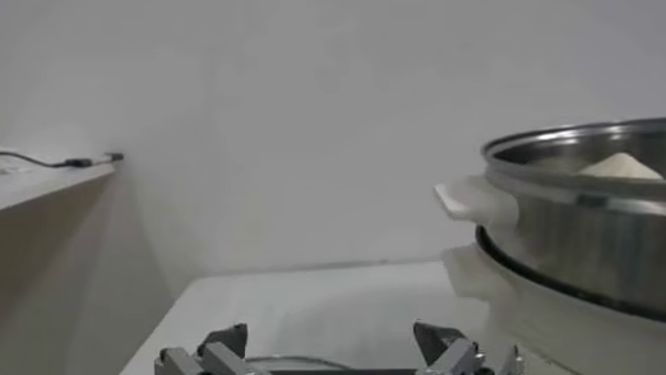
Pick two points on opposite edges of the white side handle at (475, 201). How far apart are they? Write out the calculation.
True span ≈ 5.3 cm
Endpoints: (440, 201), (516, 201)
Span in the image = 516 − 440 = 76 px
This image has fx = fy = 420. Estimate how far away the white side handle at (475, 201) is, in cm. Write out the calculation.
Depth = focal length × true span / span in the image = 420 × 5.3 / 76 = 29.3 cm
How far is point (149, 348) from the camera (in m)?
0.541
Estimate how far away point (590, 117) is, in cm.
61.4
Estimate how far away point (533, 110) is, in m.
0.619
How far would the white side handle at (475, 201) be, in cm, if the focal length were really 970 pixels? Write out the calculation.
Depth = focal length × true span / span in the image = 970 × 5.3 / 76 = 67.6 cm
